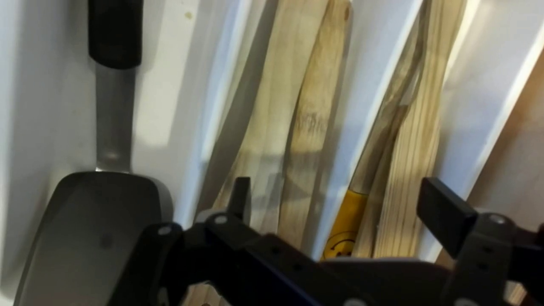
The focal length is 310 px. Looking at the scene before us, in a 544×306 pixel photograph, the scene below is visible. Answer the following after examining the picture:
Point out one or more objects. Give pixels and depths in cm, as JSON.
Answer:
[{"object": "wooden spatula", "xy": [412, 170], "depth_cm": 22.6}, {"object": "white divider", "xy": [357, 127], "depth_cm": 20.1}, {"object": "black-handled turner", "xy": [113, 144], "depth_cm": 20.2}]

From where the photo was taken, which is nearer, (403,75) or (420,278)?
(420,278)

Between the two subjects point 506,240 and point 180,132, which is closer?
point 506,240

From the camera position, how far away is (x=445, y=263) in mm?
264

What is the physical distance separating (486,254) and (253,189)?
0.437 feet

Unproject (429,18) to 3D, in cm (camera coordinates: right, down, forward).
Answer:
(10.3, -8.9, 20.6)

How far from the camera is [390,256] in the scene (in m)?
0.238

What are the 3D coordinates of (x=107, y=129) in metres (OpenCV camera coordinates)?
(-0.105, -0.016, 0.198)

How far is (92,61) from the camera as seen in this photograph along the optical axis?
186 mm

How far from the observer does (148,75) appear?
19.6 cm

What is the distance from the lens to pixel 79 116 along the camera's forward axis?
0.195 metres

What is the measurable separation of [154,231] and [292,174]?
11.4 centimetres

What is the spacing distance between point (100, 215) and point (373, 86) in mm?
191

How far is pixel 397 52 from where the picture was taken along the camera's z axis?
7.22 inches

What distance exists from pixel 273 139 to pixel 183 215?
7.3 cm

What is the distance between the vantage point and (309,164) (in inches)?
8.07

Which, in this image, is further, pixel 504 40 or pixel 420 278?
pixel 504 40

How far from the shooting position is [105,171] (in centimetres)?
20.6
